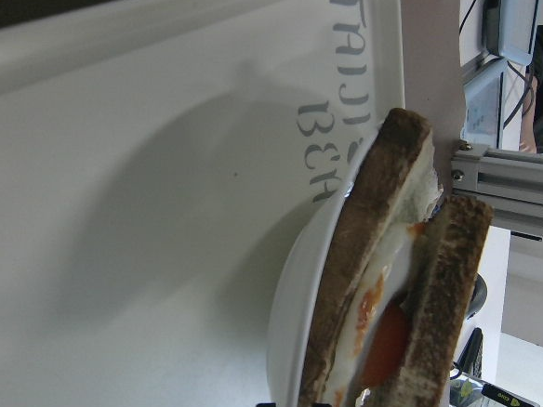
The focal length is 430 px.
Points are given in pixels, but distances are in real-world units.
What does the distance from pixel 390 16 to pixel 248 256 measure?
153mm

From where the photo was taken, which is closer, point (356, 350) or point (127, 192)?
point (127, 192)

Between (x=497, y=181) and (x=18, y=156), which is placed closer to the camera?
(x=18, y=156)

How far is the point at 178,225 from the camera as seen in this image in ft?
0.541

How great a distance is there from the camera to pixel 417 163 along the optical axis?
0.555 feet

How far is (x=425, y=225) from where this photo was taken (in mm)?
183

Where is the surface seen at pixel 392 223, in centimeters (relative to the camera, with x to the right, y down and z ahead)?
(4.9, 0.8, 17.5)

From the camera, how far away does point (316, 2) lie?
0.655ft

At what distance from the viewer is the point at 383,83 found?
257mm

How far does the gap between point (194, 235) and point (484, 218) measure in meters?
0.116

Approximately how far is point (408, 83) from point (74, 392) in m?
0.257

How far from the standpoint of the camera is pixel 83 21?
123 mm

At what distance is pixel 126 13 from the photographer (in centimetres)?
13.3

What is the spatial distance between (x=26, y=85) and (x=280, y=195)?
0.394 ft

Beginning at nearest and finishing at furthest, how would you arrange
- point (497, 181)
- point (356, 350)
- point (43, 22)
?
1. point (43, 22)
2. point (356, 350)
3. point (497, 181)

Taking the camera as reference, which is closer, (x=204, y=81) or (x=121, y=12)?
(x=121, y=12)

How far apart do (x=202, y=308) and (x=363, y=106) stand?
14.5 centimetres

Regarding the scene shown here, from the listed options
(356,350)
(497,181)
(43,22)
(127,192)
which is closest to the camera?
(43,22)

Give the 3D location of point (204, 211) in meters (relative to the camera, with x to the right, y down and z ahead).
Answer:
(-0.027, 0.003, 0.173)

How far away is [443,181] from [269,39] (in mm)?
244

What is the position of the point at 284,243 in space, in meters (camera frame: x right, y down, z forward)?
(0.007, 0.020, 0.219)

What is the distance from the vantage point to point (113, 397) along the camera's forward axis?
0.518 ft

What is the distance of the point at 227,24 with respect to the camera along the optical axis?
16.3cm
